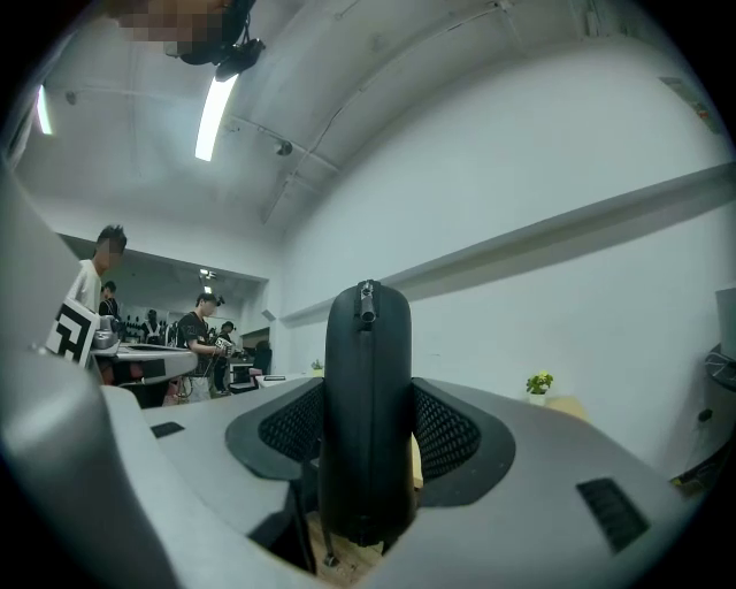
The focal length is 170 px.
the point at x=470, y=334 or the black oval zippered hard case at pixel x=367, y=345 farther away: the point at x=470, y=334
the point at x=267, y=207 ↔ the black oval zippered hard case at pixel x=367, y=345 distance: 3.38 m
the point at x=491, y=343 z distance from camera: 0.74 m
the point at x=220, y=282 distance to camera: 4.50 m
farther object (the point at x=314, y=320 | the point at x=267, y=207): the point at x=267, y=207
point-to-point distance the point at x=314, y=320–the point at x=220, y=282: 4.72 m
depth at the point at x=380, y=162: 1.35 m
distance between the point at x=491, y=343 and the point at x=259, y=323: 4.56 m
